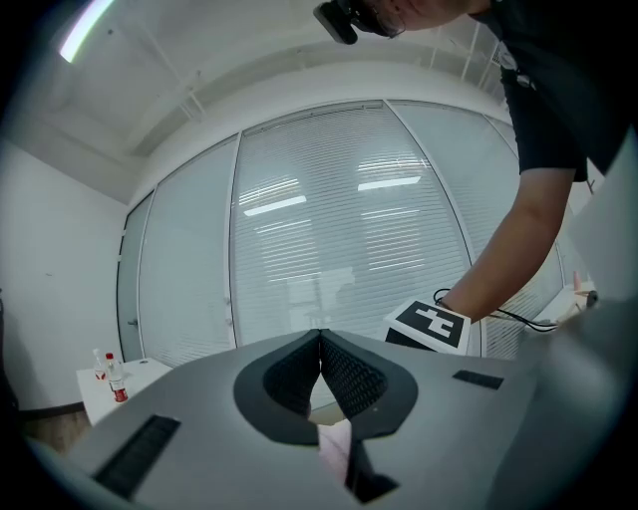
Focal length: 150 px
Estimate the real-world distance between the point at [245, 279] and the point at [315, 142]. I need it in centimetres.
approximately 82.8 cm
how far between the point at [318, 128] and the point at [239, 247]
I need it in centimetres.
approximately 84.3 cm
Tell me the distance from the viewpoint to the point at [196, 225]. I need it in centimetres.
approximately 76.6 cm
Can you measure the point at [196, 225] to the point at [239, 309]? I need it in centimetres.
approximately 59.7 cm
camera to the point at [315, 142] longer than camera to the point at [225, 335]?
yes
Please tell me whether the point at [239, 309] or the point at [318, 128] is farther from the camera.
the point at [318, 128]
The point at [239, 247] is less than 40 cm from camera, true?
no
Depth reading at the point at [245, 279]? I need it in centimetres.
approximately 64.9 cm
